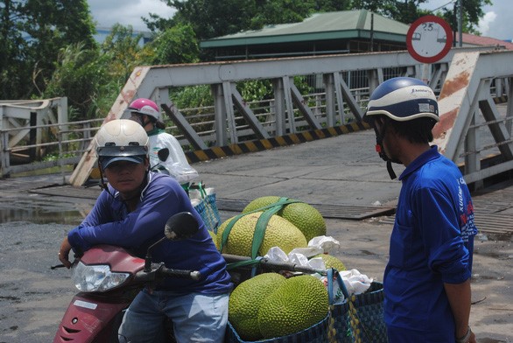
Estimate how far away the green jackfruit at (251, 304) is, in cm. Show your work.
Edge pixels: (269, 272), (243, 340)
Real size ~ 33.4 cm
Apparent size = sqrt((269 - 243)**2 + (340 - 272)**2) = 73 px
Focal length ~ 800 px
Depth = focal length * real size / apparent size = 800 * 33.4 / 73 = 366.0 cm
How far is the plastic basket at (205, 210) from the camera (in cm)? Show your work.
Edge pixels: (208, 194), (215, 233)
Real size ~ 32.1 cm
Apparent size = sqrt((215 - 208)**2 + (233 - 194)**2) = 40 px
Depth = focal length * real size / apparent size = 800 * 32.1 / 40 = 642.0 cm
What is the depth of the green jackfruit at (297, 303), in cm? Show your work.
Edge pixels: (258, 315), (328, 295)
Real size ~ 32.5 cm
Apparent size = sqrt((328 - 258)**2 + (315 - 295)**2) = 73 px
Depth = focal length * real size / apparent size = 800 * 32.5 / 73 = 356.2 cm
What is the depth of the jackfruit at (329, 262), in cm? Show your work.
Edge pixels: (312, 257), (344, 264)
Real size ~ 16.9 cm
Apparent size = sqrt((344 - 312)**2 + (264 - 257)**2) = 33 px
Depth = focal length * real size / apparent size = 800 * 16.9 / 33 = 409.7 cm
